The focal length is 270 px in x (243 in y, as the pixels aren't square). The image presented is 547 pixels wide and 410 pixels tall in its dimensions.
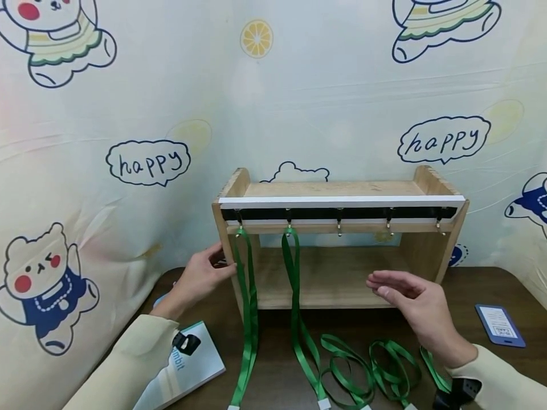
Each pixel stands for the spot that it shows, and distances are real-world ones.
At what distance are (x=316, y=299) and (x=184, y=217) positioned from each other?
421 mm

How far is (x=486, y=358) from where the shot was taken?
30.0 cm

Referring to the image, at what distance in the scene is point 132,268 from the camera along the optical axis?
73.8cm

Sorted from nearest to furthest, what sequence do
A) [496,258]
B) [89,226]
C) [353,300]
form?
[353,300]
[89,226]
[496,258]

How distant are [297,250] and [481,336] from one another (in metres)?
0.499

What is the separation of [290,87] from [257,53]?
85 millimetres

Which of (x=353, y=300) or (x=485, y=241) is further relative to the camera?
(x=485, y=241)

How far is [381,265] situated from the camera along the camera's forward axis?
2.088 ft

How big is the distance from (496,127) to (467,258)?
0.428 metres

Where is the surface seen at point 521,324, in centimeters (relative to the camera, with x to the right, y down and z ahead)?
(57.4, 30.9, 54.9)

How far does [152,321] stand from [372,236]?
0.538m

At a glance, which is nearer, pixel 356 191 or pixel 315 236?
pixel 356 191

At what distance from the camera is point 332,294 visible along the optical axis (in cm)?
56.2

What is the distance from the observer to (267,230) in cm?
46.3

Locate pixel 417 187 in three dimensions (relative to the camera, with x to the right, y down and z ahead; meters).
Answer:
(0.309, -0.043, 0.539)

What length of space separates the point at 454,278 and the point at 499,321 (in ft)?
0.690

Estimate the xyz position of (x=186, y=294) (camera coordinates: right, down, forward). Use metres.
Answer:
(-0.134, 0.155, 0.442)

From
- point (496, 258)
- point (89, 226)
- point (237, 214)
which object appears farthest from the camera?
point (496, 258)

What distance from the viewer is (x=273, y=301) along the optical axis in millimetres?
564

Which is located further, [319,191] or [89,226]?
[89,226]

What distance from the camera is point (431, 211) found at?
41.1 centimetres

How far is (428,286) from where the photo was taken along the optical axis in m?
0.349

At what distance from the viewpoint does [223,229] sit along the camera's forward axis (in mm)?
456
